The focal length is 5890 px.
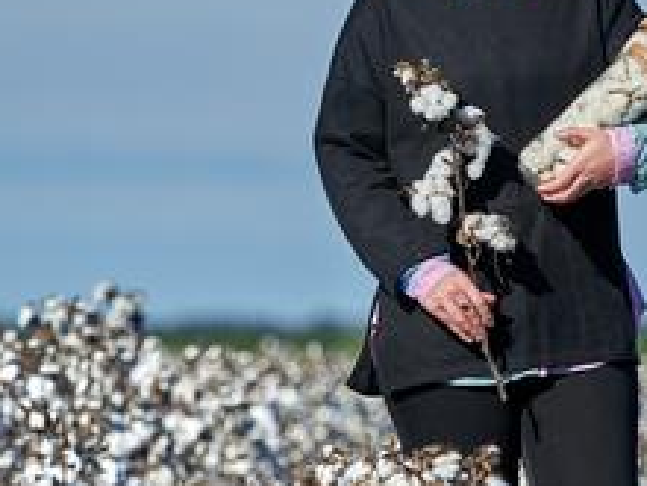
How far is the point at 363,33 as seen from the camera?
18.6m

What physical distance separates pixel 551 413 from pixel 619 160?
94 cm

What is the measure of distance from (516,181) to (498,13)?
612 mm

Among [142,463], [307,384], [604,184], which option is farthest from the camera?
[307,384]

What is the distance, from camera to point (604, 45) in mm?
18374

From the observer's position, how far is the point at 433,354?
18.0 m

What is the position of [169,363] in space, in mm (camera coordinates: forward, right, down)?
(36836, -966, 754)

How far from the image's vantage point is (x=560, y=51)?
18.2 meters

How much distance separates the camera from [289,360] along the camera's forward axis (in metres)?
56.4

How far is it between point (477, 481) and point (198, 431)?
18168 mm

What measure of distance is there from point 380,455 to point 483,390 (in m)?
0.47

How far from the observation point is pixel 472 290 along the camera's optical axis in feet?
57.1

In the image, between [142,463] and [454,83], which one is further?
[142,463]

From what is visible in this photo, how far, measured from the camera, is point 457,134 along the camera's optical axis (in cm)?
1766

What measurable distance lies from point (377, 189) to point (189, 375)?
1970 cm

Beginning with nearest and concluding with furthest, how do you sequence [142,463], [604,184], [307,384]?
[604,184] → [142,463] → [307,384]

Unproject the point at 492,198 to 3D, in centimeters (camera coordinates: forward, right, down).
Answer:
(1809, 52, -14)

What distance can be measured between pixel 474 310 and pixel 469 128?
23.1 inches

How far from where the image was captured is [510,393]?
59.4ft

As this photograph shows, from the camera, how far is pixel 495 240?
17496 millimetres

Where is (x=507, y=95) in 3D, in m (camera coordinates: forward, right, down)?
(18.21, 0.57, -0.45)

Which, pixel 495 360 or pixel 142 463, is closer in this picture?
pixel 495 360

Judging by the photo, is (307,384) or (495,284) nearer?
(495,284)
